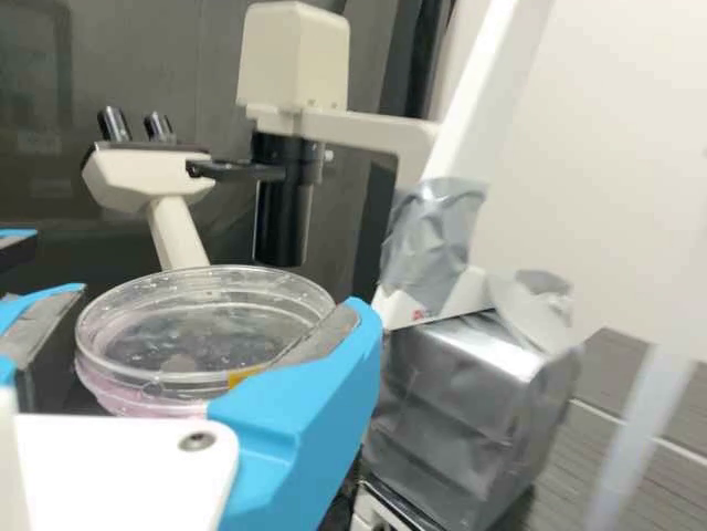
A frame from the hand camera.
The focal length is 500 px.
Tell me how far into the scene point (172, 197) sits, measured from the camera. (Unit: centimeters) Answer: 49.7
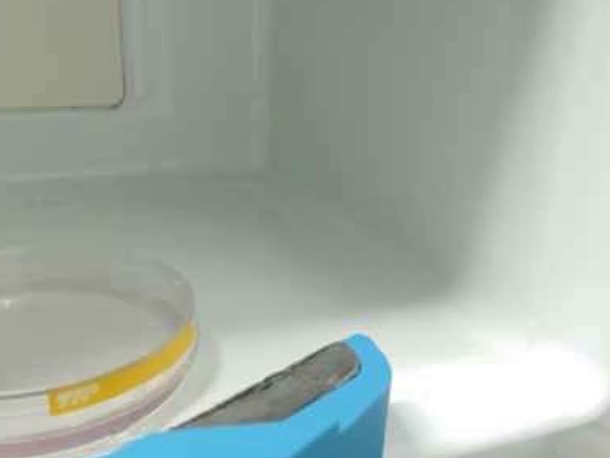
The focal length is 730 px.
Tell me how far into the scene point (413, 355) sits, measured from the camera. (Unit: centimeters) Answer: 22.9
